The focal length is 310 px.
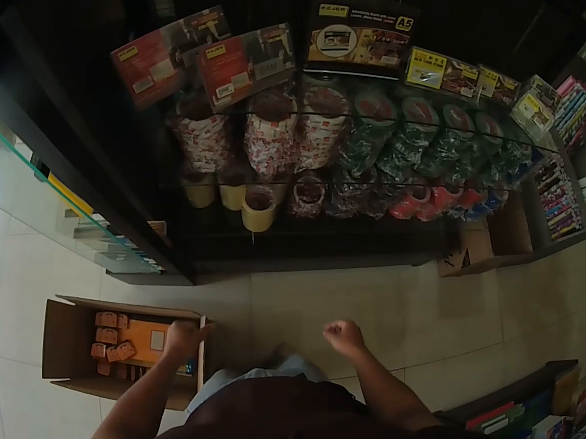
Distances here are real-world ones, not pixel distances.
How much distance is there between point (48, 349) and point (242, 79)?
112.7 centimetres

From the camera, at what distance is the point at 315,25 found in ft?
1.668

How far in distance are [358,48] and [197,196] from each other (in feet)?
2.013

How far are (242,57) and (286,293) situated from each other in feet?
3.962

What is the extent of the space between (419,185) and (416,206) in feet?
0.262

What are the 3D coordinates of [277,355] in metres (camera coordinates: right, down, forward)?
(-0.064, 0.675, 1.430)

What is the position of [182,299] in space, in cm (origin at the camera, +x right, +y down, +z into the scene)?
(-53.1, 38.8, 139.6)

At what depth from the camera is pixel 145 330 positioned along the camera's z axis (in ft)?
3.851

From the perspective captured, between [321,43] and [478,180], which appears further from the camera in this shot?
[478,180]

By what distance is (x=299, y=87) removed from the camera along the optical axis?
626mm

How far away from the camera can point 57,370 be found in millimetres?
824

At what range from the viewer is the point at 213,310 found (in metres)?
1.428

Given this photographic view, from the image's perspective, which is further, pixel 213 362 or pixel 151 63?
pixel 213 362

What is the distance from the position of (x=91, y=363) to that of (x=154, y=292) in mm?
484

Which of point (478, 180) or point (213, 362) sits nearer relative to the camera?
point (478, 180)

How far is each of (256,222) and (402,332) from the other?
3.296ft

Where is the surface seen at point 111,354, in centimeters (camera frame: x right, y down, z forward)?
(-77.3, 59.2, 108.2)

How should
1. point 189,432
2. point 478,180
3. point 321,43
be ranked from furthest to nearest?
point 478,180 > point 321,43 > point 189,432

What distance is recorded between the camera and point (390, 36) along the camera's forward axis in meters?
0.532

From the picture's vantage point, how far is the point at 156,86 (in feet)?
1.566

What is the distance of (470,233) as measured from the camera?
1287 mm

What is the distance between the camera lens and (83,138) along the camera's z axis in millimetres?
424

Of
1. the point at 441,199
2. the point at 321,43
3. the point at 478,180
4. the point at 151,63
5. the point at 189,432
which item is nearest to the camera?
the point at 189,432
